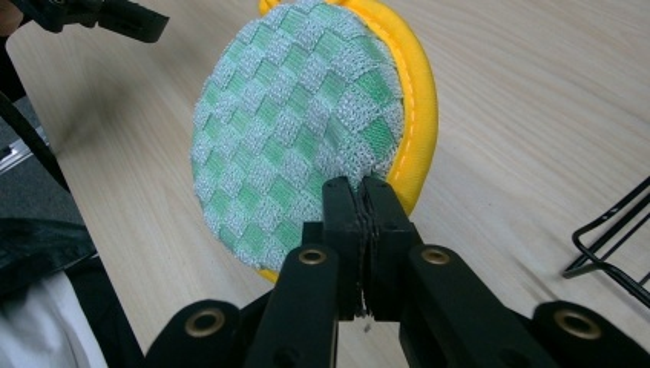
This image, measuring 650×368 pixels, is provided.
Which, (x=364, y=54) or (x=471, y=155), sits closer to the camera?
(x=364, y=54)

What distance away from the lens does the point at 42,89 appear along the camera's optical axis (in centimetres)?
34.2

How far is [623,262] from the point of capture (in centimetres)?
20.1

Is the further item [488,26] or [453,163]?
[488,26]

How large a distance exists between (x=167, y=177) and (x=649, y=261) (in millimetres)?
338

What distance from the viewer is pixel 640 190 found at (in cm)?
21.7

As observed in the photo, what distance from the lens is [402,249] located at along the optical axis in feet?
0.244

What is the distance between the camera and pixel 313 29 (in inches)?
4.75

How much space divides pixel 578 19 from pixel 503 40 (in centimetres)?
6.5

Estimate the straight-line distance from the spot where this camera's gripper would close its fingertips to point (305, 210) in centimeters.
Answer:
1.7

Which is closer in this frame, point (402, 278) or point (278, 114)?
point (402, 278)

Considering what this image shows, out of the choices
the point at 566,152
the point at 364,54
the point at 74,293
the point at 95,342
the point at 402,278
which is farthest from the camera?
the point at 74,293

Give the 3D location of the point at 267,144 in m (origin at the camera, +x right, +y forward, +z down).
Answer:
(-0.023, 0.136, -0.016)

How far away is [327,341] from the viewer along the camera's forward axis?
1.98 inches

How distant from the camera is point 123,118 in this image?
0.309 metres

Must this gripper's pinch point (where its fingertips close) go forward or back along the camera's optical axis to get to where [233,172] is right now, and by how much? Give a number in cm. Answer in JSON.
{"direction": "forward", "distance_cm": 4.0}

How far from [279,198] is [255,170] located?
20 mm

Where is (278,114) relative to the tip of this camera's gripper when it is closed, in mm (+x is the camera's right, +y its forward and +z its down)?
(-27, 20, -34)

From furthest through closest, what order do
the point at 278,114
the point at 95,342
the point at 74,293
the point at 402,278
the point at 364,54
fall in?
the point at 74,293, the point at 95,342, the point at 278,114, the point at 364,54, the point at 402,278

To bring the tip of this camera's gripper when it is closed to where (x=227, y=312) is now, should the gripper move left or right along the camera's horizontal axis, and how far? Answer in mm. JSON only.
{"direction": "left", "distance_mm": 26}

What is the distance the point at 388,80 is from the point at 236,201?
0.085 m

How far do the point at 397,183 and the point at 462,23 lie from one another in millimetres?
262

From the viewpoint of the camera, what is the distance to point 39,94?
1.113 ft

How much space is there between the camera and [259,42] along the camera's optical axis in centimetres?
14.6

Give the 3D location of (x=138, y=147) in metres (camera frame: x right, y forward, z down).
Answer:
(-0.163, 0.292, -0.031)

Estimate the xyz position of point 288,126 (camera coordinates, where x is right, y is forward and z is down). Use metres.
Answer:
(-0.014, 0.127, -0.022)
